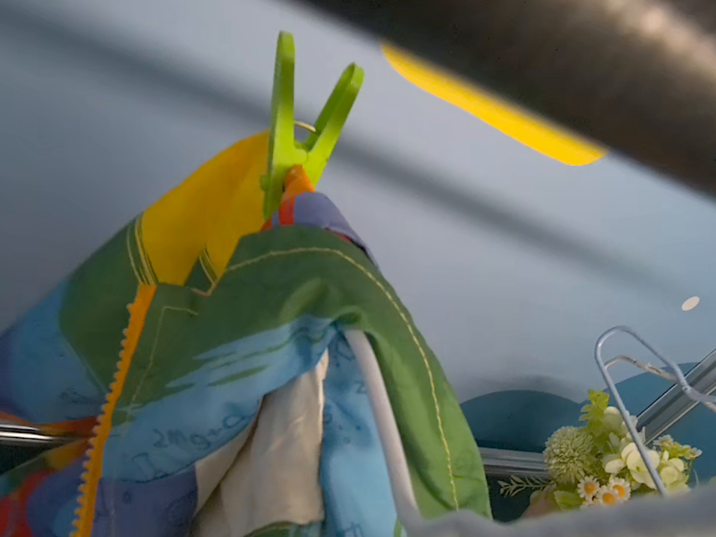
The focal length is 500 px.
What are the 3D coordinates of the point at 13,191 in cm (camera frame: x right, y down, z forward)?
(-25.1, -4.9, 41.4)

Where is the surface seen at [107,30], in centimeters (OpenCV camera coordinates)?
(-15.2, -13.5, 35.3)

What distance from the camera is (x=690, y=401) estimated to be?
2.420ft

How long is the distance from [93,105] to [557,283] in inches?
18.69

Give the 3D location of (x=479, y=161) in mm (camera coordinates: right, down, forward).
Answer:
(111, -86, 455)

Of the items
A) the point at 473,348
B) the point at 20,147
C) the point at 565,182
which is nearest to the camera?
the point at 20,147

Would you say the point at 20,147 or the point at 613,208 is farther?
the point at 613,208

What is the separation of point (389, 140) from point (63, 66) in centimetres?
22.4

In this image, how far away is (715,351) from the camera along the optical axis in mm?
719

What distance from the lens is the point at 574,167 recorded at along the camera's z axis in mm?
476

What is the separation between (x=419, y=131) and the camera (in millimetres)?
428

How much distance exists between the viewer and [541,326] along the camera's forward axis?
2.050ft

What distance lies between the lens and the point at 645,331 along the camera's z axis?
672 millimetres

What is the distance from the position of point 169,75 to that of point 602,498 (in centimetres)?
49.8

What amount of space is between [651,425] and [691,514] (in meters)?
0.874

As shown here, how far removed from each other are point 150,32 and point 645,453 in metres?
0.528

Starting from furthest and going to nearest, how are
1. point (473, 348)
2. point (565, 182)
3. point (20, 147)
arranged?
point (473, 348) > point (565, 182) > point (20, 147)

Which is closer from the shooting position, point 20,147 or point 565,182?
point 20,147

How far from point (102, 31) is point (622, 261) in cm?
53.6

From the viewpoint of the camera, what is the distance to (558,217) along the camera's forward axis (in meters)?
0.516

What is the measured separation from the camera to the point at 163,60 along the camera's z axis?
36.9 cm

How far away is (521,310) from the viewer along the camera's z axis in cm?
59.9
